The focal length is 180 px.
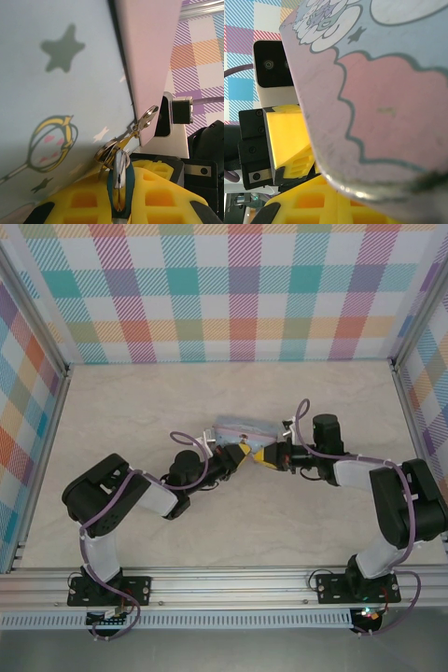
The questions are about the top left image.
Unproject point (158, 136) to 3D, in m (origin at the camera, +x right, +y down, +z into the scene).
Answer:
(0.047, 0.024, 0.181)

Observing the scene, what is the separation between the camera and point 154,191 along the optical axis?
0.074 m

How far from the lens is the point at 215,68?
632mm

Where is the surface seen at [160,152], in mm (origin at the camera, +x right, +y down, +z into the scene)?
(51, 42, 189)

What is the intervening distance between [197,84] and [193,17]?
0.255 meters

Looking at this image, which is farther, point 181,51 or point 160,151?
point 181,51

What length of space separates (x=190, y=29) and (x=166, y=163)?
674mm

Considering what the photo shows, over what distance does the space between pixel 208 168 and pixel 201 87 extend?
54.1cm

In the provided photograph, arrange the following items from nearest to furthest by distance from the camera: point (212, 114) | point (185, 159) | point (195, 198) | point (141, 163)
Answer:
point (195, 198), point (141, 163), point (185, 159), point (212, 114)

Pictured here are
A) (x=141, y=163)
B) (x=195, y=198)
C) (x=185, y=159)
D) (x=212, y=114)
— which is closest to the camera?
(x=195, y=198)

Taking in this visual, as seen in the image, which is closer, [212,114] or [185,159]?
[185,159]

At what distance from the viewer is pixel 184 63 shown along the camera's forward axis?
658mm

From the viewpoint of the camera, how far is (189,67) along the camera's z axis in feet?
2.142

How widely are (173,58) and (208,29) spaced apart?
0.163 meters

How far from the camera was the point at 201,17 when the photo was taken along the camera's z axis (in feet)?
2.172

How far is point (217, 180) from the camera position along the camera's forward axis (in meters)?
0.161

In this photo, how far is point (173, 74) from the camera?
2.171 feet

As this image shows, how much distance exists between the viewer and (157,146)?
0.620ft

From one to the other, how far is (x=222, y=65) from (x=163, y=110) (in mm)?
593

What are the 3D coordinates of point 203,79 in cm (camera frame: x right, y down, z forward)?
(32.6, -11.4, 63.6)

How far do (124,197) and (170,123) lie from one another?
11.4cm

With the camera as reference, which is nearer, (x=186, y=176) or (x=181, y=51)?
(x=186, y=176)

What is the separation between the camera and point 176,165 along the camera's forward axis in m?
0.147
